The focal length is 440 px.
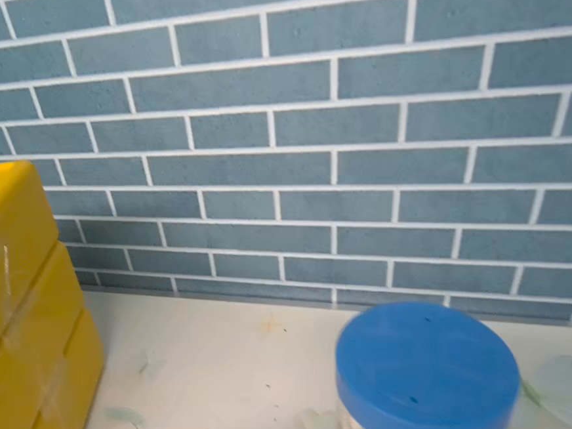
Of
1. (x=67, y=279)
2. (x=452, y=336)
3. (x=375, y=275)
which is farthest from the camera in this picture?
(x=375, y=275)

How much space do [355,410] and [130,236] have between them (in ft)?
1.60

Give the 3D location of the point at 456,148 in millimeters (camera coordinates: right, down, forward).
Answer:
(154, -54, 454)

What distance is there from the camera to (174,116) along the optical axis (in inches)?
20.03

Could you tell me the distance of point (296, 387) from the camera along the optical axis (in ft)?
1.42

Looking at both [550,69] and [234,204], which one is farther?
[234,204]

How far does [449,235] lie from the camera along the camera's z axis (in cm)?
49.2

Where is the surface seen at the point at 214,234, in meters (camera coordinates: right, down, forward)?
(-0.094, 0.026, 0.566)

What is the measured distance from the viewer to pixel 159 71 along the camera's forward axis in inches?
19.25

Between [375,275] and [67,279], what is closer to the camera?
[67,279]

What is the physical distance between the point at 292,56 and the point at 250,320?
27.2 cm

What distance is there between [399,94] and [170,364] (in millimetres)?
342

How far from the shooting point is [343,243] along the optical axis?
1.729 ft

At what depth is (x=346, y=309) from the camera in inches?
20.74

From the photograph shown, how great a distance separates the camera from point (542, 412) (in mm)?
406

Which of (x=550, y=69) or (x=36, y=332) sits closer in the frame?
(x=36, y=332)

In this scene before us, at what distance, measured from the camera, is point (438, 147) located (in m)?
0.46

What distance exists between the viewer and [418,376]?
184mm

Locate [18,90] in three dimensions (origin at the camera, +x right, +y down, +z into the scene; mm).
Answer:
(-336, -145, 526)

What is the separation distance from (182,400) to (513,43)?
413 mm

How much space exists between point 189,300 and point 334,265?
188 mm

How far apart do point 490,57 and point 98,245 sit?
1.683 feet

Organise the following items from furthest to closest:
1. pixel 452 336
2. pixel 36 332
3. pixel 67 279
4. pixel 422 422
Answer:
pixel 67 279, pixel 36 332, pixel 452 336, pixel 422 422
